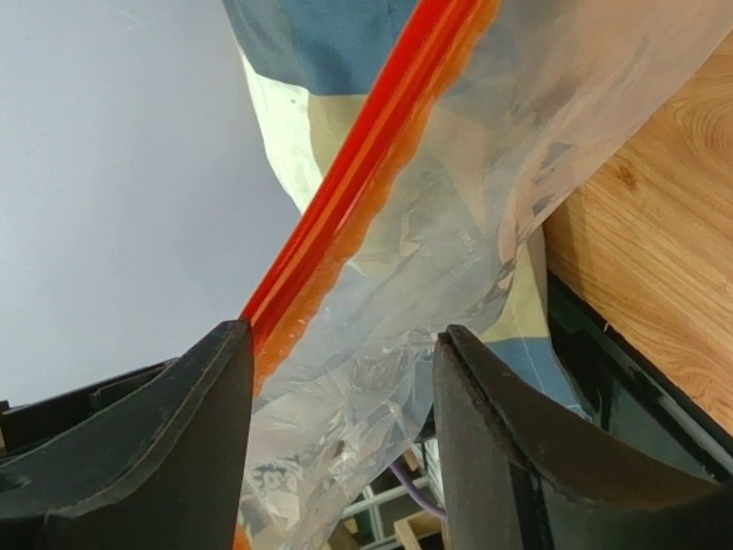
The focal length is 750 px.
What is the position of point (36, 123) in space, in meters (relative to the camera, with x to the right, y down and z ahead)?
(-0.310, -0.143, 0.689)

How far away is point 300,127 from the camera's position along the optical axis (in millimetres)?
505

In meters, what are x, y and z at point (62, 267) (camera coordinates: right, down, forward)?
(-0.316, -0.008, 0.772)

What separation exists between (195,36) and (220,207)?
18.3 cm

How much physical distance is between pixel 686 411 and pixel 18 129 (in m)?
0.606

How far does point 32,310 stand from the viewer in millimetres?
785

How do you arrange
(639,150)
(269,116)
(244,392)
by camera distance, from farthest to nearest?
1. (269,116)
2. (639,150)
3. (244,392)

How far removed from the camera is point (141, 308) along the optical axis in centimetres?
82.9

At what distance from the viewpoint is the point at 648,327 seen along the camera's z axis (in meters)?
0.460

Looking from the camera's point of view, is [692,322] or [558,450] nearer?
[558,450]

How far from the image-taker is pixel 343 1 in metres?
0.421

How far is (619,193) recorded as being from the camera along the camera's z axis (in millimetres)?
442

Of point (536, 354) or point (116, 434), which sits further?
point (536, 354)

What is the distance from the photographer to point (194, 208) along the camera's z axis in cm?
78.8

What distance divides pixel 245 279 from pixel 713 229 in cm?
57.2

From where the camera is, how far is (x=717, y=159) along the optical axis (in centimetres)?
35.3

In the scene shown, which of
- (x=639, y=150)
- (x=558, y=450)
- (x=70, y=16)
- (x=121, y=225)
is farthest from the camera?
(x=121, y=225)

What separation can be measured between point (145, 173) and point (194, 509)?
70.0 cm

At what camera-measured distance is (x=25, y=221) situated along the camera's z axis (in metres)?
0.734

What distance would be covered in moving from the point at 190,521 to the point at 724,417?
39.3 cm

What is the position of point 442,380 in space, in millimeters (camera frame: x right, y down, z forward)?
(13, 18, 128)

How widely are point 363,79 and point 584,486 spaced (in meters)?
0.409
